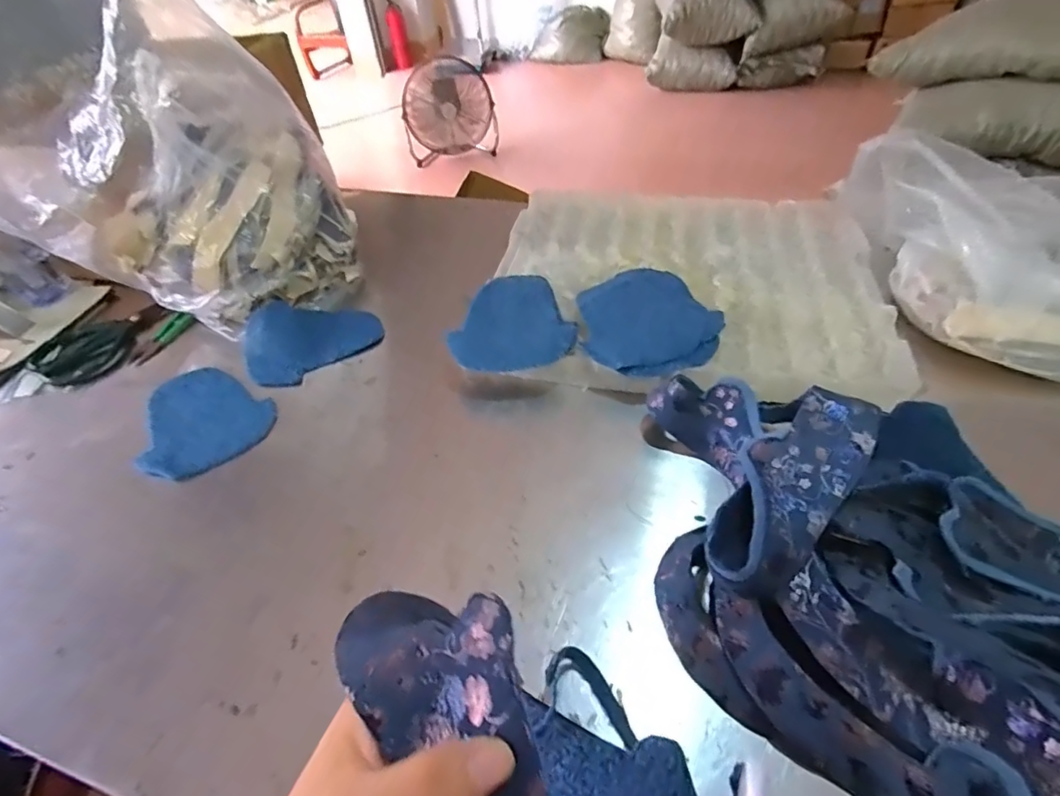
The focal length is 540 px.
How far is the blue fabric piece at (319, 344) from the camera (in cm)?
62.6
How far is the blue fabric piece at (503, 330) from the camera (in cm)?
57.5
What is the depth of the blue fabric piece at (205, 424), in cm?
55.5
